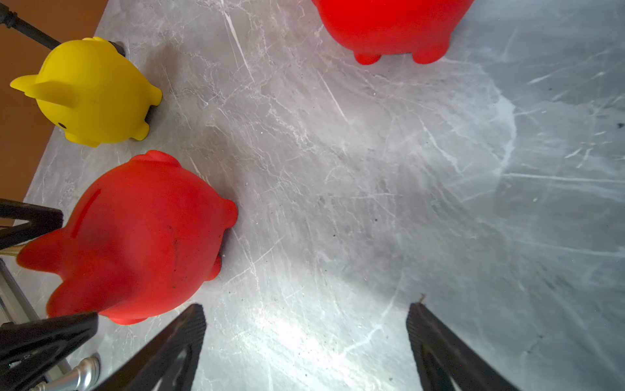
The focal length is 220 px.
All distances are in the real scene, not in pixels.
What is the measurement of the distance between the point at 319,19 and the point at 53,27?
59.8 cm

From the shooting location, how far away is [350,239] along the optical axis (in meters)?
0.17

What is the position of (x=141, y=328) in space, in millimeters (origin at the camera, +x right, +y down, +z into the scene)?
(-181, 141, 242)

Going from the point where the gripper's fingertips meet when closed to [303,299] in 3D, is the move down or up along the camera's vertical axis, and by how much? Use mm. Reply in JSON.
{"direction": "down", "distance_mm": 32}

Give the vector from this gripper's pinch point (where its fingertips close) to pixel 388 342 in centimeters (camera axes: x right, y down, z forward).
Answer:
(5.6, 4.5, 5.4)

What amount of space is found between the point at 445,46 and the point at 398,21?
0.192 ft

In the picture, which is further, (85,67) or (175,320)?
(85,67)

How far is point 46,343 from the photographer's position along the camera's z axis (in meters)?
0.10

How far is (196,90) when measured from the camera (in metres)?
0.29

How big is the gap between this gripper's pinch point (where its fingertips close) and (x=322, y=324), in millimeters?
87

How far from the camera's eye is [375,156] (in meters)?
0.18

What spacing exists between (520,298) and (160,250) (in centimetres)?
22.7

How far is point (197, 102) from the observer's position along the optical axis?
28.5cm

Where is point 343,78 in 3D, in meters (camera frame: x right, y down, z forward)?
(0.036, -0.098, 0.205)

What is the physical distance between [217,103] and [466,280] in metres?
0.29

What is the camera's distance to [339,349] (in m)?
0.16

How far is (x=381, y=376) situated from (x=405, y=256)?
76mm

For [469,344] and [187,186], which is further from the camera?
[187,186]

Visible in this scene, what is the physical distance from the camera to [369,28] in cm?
14.5

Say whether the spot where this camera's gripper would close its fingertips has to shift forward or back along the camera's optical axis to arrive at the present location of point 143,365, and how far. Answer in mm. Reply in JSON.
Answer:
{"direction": "back", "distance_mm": 32}

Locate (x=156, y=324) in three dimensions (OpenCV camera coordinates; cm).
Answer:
(-16.0, 13.3, 23.5)

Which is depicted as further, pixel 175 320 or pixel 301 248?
pixel 301 248

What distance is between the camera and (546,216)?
131 millimetres

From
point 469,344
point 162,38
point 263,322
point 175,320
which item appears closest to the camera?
point 175,320

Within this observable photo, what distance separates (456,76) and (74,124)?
1.277 ft

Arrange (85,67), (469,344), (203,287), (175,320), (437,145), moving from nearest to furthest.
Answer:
(175,320)
(469,344)
(437,145)
(203,287)
(85,67)

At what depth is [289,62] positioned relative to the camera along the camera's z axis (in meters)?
0.24
